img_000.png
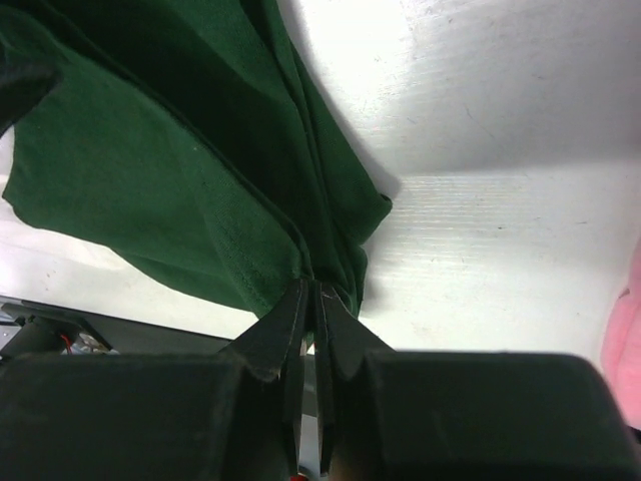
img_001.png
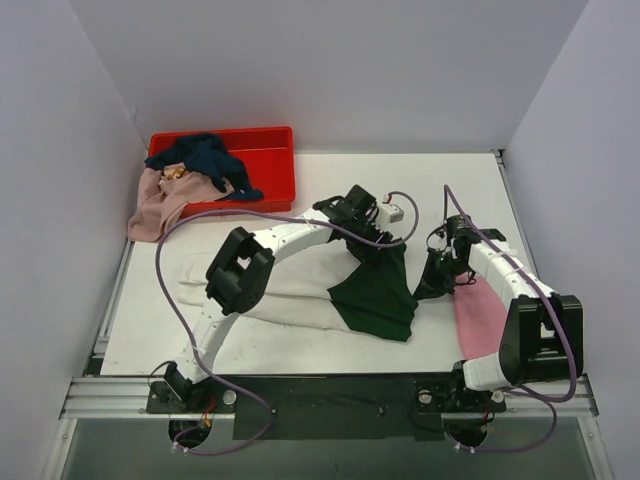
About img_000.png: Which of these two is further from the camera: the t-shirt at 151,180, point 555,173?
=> Of the t-shirt at 151,180 and point 555,173, the one farther from the camera is the t-shirt at 151,180.
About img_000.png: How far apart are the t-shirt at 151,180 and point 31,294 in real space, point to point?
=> As the crow flies, the t-shirt at 151,180 to point 31,294 is 44.3 cm.
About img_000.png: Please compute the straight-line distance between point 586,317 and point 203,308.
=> Taking depth into account, point 586,317 and point 203,308 are 27.5 cm apart.
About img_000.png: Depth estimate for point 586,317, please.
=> The distance from the camera to point 586,317 comes out to 18.5 cm.
